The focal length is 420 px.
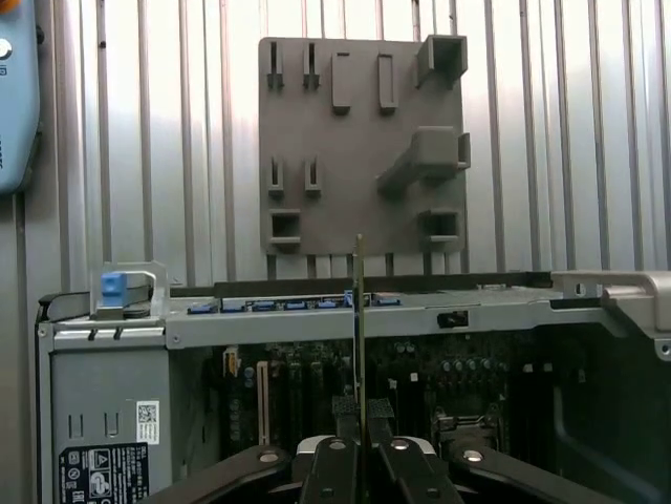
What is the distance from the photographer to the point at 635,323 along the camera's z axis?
27.1cm

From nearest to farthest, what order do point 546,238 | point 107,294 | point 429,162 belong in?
point 107,294, point 429,162, point 546,238

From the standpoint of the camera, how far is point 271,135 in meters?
0.409

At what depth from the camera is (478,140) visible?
1.428 feet

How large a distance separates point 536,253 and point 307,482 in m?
0.411

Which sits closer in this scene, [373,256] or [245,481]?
[245,481]

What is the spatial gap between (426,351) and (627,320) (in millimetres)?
177

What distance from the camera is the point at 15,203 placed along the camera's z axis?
391mm

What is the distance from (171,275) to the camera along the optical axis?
15.88 inches

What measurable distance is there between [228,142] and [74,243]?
6.94 inches

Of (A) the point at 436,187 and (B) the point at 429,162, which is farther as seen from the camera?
(A) the point at 436,187

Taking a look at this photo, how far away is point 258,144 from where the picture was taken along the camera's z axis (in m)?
0.409

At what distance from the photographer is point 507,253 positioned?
435 millimetres

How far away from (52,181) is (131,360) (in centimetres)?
25.4

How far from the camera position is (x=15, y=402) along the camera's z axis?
38.7cm

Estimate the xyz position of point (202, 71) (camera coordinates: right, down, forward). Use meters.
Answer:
(-0.131, -0.186, 0.412)

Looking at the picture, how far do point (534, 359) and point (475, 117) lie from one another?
10.11 inches

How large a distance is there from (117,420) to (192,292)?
0.560 ft

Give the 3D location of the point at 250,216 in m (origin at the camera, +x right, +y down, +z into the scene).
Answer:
(-0.083, -0.041, 0.412)

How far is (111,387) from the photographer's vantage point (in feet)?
0.792

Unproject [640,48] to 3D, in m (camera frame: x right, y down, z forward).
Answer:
(0.341, -0.233, 0.457)

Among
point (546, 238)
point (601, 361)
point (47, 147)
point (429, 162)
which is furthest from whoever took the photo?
point (546, 238)

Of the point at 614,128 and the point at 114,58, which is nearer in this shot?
the point at 114,58
